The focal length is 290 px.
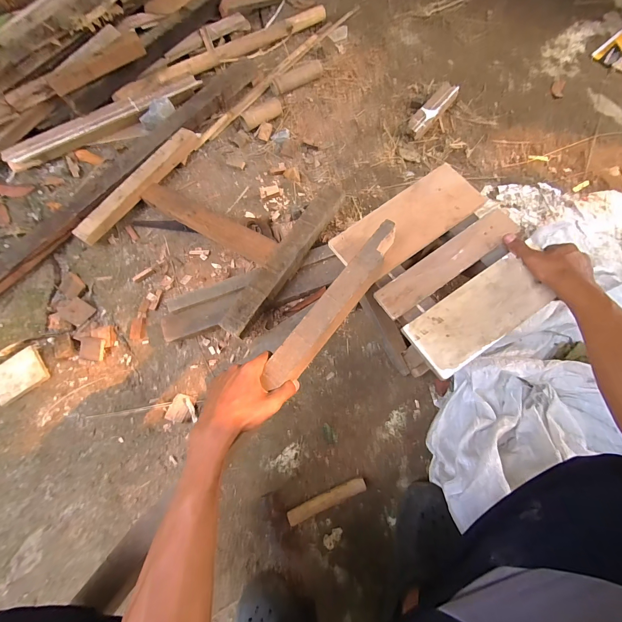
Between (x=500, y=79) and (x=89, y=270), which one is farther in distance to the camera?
(x=500, y=79)

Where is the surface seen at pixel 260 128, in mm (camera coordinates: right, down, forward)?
(-167, -602, 965)

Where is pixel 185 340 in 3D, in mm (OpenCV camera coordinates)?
(-319, 76, 747)

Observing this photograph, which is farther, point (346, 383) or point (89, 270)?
point (89, 270)

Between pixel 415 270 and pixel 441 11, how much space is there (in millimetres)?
1297

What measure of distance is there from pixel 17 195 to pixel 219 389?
1076 mm

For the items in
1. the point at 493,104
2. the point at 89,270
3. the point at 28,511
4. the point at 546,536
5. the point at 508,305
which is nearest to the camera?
the point at 546,536

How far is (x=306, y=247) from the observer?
708 millimetres

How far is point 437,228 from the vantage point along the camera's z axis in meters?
0.521

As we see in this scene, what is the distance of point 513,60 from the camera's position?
1.039 metres

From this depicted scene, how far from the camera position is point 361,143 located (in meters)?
0.949

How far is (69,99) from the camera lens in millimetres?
860

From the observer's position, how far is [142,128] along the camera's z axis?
97.4cm

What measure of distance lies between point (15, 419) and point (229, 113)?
106.2cm

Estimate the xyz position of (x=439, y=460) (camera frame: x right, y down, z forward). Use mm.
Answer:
(266, 310, 607)

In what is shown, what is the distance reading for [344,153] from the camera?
0.946 metres

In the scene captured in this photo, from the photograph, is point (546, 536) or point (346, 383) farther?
point (346, 383)

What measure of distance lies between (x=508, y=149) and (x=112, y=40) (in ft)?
4.241

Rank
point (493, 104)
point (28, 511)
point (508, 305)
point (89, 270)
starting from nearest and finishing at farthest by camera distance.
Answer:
1. point (508, 305)
2. point (28, 511)
3. point (89, 270)
4. point (493, 104)

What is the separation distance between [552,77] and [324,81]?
781mm

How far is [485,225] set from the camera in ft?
1.685

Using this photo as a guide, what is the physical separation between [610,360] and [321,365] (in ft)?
1.658

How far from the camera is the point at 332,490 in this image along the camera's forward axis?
0.614 m
